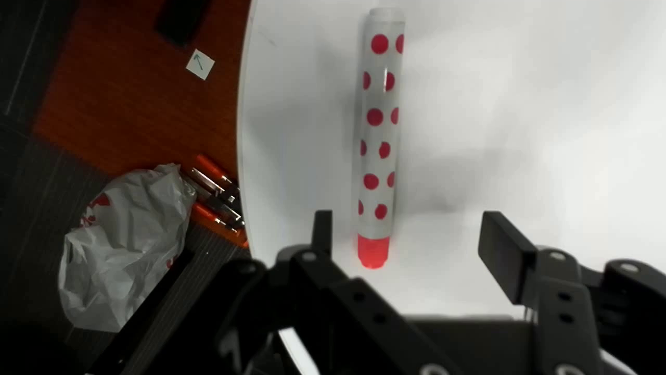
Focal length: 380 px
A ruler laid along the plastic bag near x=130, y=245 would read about 38 centimetres.
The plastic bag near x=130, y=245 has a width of 21 centimetres.
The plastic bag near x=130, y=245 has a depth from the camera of 76 centimetres.
